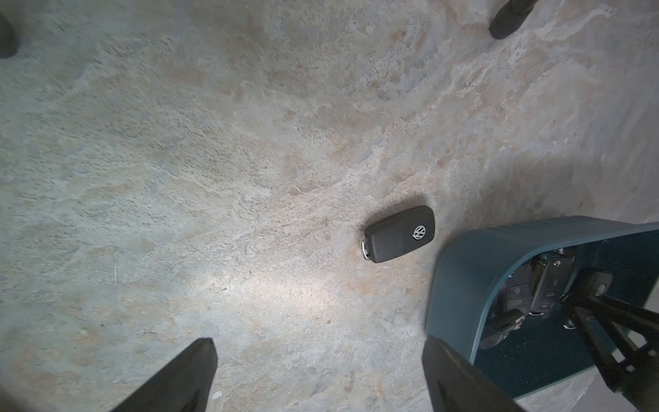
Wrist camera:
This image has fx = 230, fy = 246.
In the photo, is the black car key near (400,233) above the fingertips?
Yes.
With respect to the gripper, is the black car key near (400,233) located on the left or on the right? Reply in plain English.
Right!
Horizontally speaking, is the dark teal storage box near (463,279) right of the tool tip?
yes
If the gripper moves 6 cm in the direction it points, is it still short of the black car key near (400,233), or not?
yes
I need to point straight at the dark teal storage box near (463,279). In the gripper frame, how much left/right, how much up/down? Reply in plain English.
Shift 12.1 cm to the right and 4.4 cm down.
